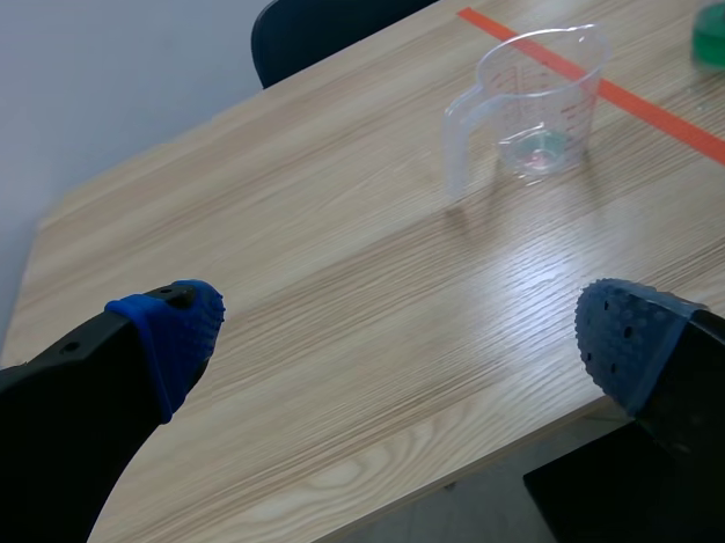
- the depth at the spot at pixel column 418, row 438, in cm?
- around 28.3 cm
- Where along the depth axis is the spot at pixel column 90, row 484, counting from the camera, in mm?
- around 73 mm
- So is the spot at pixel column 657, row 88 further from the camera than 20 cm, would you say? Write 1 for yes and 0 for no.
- 1
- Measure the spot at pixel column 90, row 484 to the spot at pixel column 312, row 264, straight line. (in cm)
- around 33.9 cm
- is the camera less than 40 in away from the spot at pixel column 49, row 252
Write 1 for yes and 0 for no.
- 1
